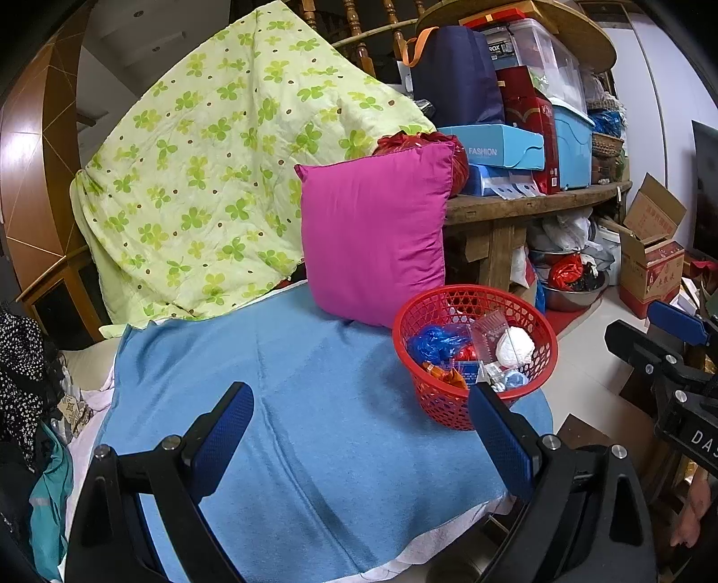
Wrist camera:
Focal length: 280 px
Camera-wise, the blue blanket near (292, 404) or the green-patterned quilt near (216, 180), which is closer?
the blue blanket
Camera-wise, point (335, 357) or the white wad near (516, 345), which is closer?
the white wad near (516, 345)
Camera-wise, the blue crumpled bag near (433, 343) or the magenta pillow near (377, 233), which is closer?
the blue crumpled bag
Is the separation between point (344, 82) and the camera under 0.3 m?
no
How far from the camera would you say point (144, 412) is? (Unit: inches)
around 18.8 in
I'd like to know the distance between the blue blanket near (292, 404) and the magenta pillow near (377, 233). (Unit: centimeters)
around 34.0 cm
